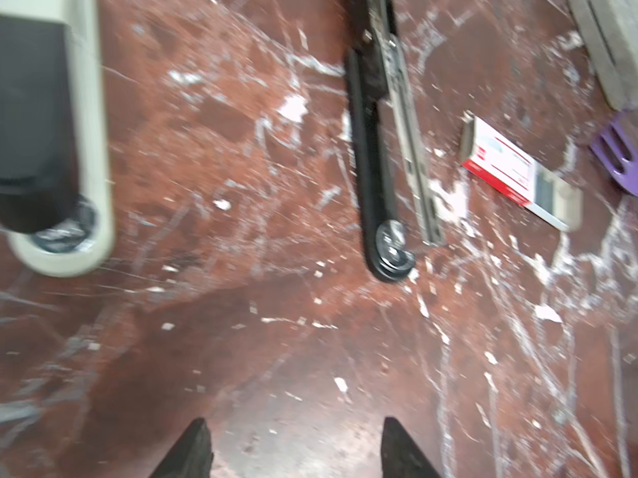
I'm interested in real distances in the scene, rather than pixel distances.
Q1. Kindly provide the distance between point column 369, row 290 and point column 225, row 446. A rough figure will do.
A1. 11 centimeters.

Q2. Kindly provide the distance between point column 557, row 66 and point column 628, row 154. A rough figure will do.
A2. 12 centimeters.

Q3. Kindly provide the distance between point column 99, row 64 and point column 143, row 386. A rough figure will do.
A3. 15 centimeters.

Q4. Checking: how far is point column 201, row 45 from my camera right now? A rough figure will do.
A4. 20 centimeters.

